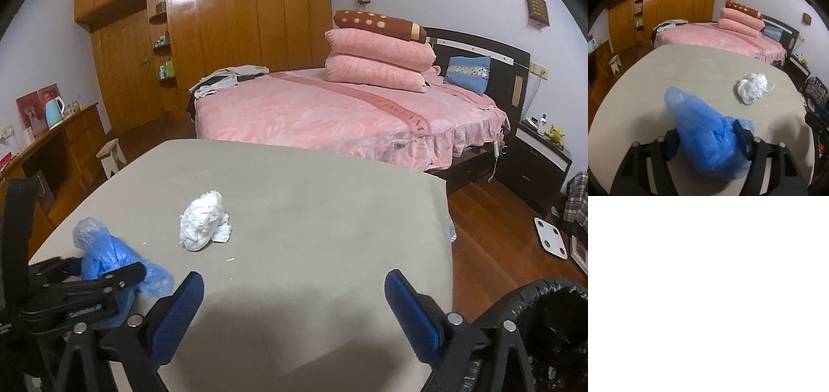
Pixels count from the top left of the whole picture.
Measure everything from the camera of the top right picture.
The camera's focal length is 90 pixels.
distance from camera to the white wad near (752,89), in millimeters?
137 mm or so.
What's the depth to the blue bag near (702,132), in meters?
Its depth is about 0.079 m.
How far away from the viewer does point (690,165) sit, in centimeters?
About 8.9 cm from the camera.
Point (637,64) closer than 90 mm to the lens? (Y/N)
N.
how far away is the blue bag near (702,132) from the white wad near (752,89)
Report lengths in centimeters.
Around 10.6 cm, point to point.
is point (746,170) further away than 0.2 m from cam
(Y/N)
N.
